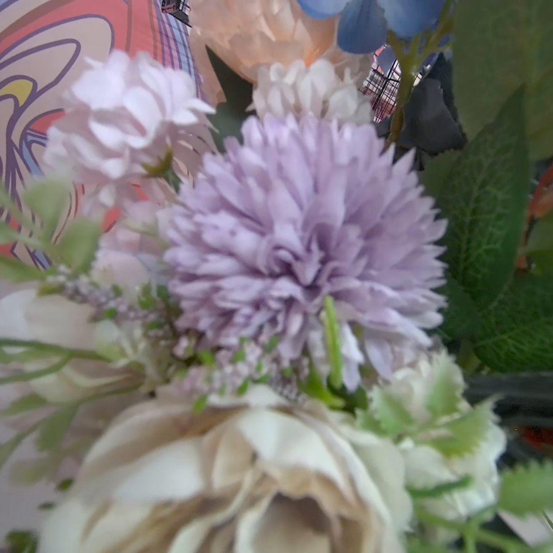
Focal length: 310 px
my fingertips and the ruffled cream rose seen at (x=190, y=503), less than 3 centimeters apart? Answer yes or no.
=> no
